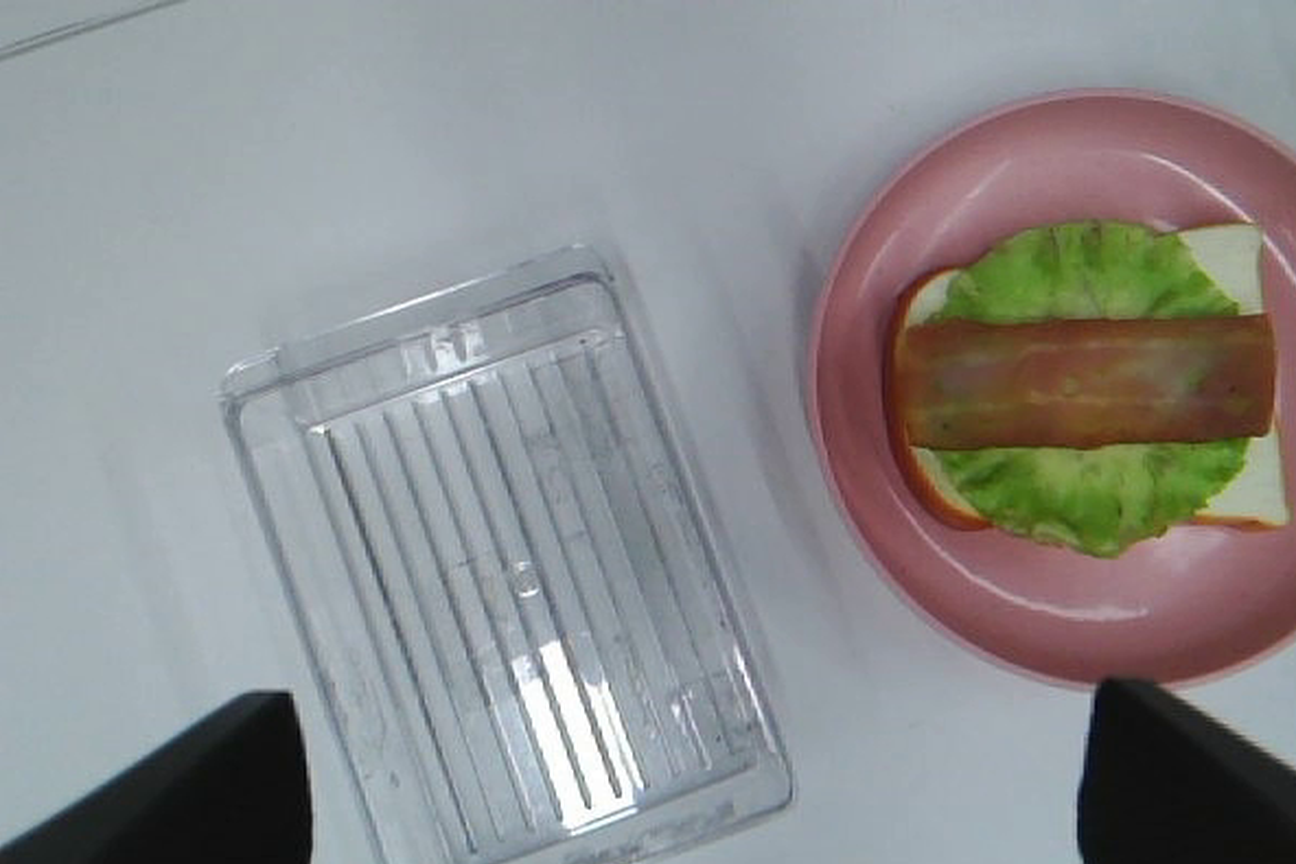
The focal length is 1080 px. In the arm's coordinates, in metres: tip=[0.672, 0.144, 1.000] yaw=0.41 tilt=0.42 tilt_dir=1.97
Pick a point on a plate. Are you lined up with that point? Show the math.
Plate: at (1202, 600)
Spot straight below the gripper: (672, 605)
Error right in the image ≈ 0.189 m
Error up in the image ≈ 0.006 m
Image right, in the arm's axes = (cos(yaw), sin(yaw)) = (cos(0.41), sin(0.41)) = (0.917, 0.399)
Image up, in the arm's axes = (-sin(yaw), cos(yaw)) = (-0.399, 0.917)
Move = error right × image right + error up × image up = 0.189 × (0.917, 0.399) + 0.006 × (-0.399, 0.917) = (0.171, 0.081) m
Target = tip + move = (0.672, 0.144) + (0.171, 0.081) = (0.843, 0.225) m
Distance to move = √(0.171² + 0.081²) = 0.189 m
Lined up (within 0.02 m)? 0.189 ≥ 0.02, so no
